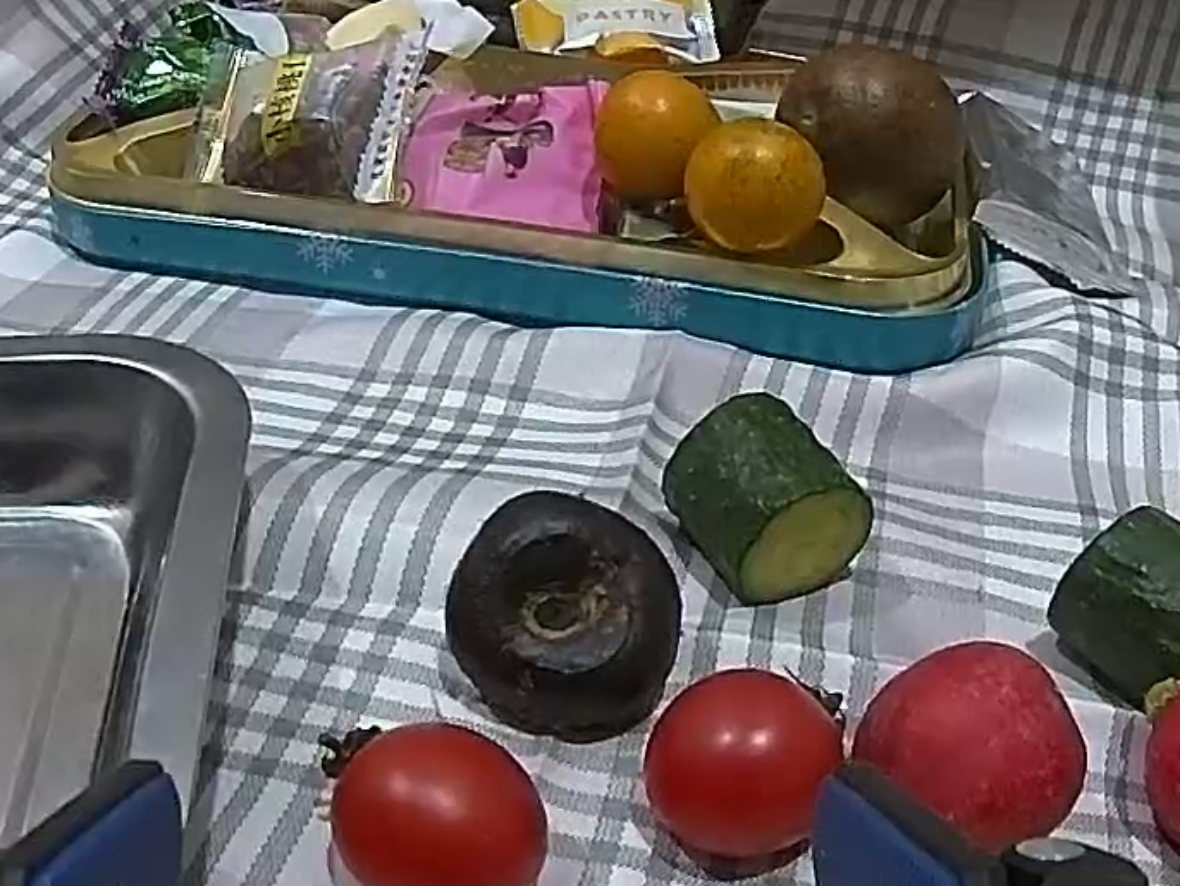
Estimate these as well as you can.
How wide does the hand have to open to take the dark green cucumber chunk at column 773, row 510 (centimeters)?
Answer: 4.6 centimeters
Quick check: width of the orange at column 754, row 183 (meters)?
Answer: 0.038 meters
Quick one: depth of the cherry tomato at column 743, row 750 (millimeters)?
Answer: 207 millimeters
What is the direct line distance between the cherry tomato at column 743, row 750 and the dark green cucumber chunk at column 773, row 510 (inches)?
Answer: 2.6 inches
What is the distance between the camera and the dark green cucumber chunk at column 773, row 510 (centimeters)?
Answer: 25.7 centimeters
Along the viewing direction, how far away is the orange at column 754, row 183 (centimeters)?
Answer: 32.6 centimeters
